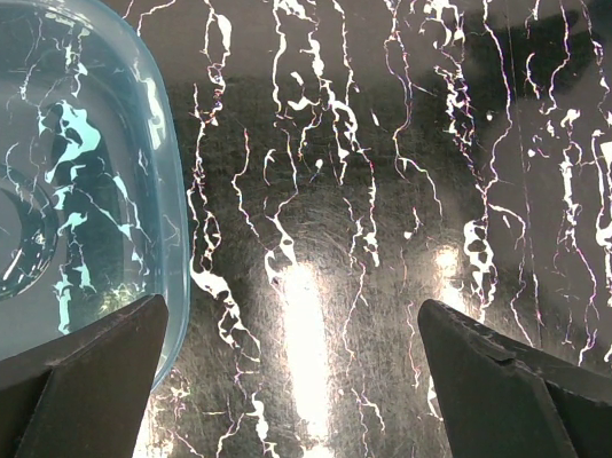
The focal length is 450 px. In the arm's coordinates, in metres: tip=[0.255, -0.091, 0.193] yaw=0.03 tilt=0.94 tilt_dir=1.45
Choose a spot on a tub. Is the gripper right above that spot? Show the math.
Tub: pixel (32, 179)
Where the gripper would land: (244, 292)
Offset right in the picture ≈ -0.146 m
Offset up in the picture ≈ 0.075 m
Picture right, in the arm's axes = (cos(yaw), sin(yaw)) = (cos(0.03), sin(0.03)) = (1.000, 0.030)
Picture up, in the arm's axes = (-sin(yaw), cos(yaw)) = (-0.030, 1.000)
Move = offset right × picture right + offset up × picture up = -0.146 × (1.000, 0.030) + 0.075 × (-0.030, 1.000) = (-0.148, 0.071) m
Goal = tip + move = (0.255, -0.091) + (-0.148, 0.071) = (0.107, -0.020) m
Distance to move = √((-0.148)² + 0.071²) = 0.164 m
Lined up (within 0.02 m)? 0.164 ≥ 0.02, so no
